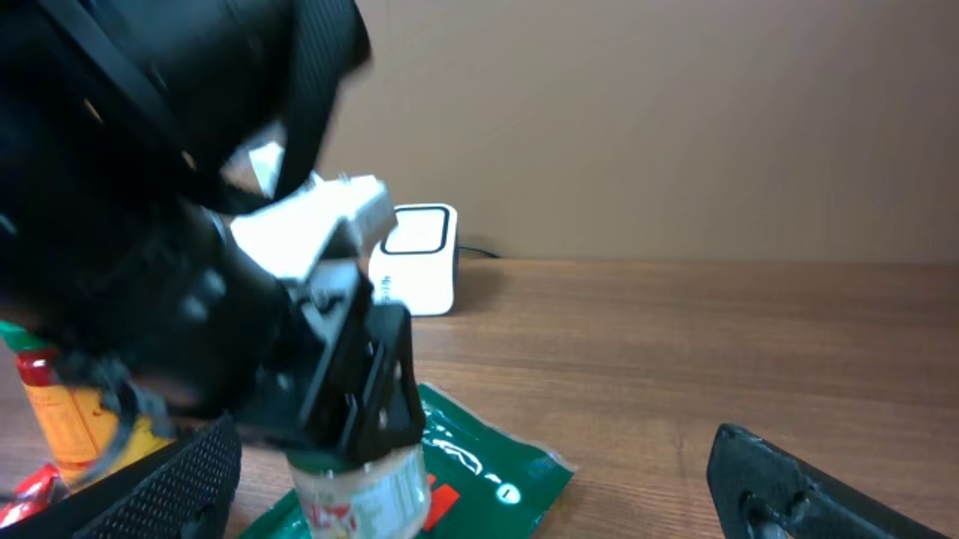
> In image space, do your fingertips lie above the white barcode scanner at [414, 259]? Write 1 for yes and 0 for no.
0
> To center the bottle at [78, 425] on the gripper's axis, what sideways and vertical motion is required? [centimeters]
left: 20.7, down: 10.8
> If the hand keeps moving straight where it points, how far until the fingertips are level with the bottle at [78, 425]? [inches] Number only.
4.7
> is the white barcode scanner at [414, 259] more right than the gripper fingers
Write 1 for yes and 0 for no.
0
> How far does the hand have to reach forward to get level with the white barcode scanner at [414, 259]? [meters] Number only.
0.395
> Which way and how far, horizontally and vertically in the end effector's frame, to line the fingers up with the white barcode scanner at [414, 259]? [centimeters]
left: 6.6, down: 13.3
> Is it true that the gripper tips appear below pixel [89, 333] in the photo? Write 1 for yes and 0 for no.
1
